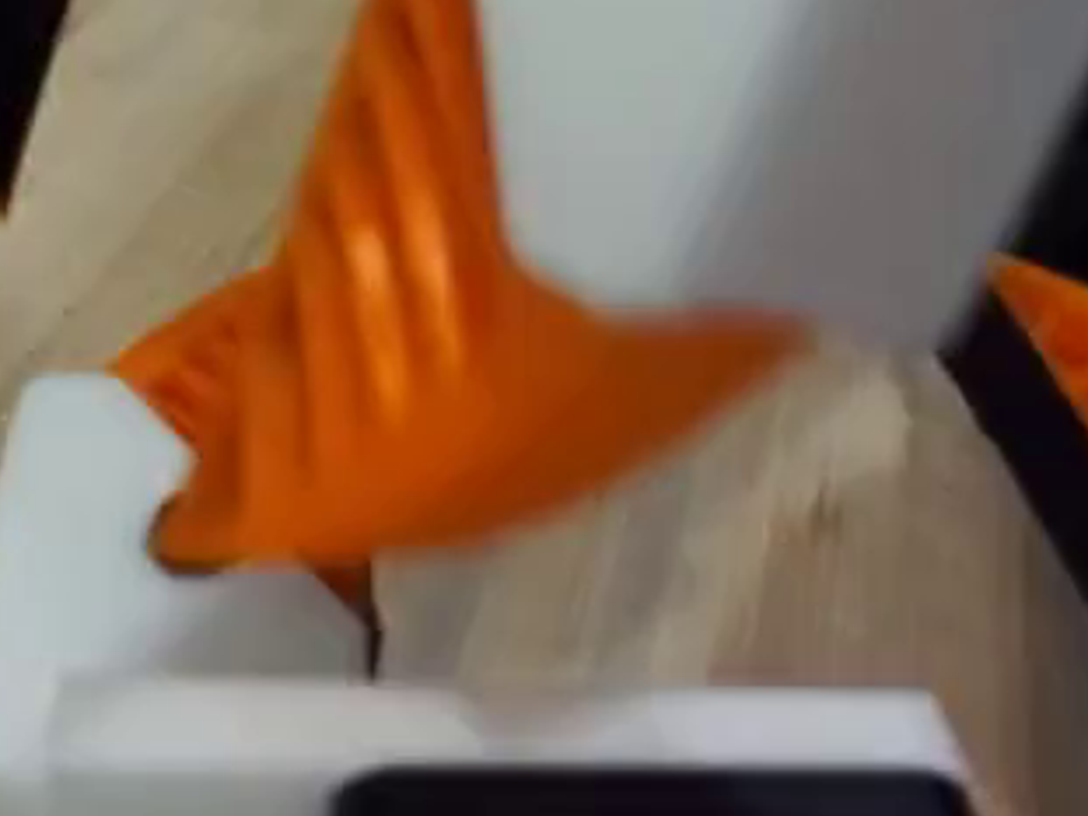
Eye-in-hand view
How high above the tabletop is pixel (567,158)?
about 9.9 inches

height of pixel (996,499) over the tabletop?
about 0.0 inches

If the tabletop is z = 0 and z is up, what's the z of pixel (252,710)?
about 7.8 inches

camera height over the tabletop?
about 11.3 inches

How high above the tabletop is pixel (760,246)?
about 9.8 inches

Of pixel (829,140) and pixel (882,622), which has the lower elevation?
pixel (882,622)

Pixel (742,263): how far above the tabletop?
about 9.8 inches

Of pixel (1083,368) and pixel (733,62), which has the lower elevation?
pixel (1083,368)

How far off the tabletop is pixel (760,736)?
about 8.0 inches

